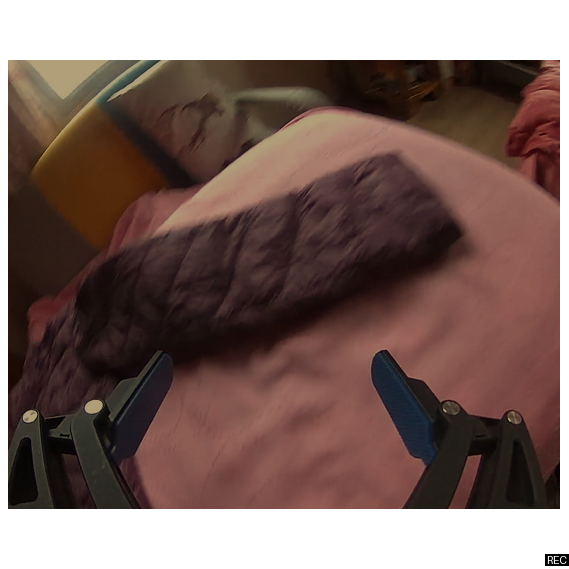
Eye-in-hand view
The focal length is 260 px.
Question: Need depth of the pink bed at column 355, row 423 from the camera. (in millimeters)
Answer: 169 mm

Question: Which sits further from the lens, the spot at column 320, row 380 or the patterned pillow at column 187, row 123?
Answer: the patterned pillow at column 187, row 123

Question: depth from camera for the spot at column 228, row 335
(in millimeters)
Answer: 251 mm

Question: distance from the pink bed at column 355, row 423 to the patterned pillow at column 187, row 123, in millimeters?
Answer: 879 mm

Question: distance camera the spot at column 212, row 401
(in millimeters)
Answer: 228 mm

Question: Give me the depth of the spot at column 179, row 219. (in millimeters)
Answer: 400 mm

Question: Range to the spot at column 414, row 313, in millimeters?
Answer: 193 mm

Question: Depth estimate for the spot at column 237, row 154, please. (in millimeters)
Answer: 792 mm

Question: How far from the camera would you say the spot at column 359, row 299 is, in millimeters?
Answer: 219 mm

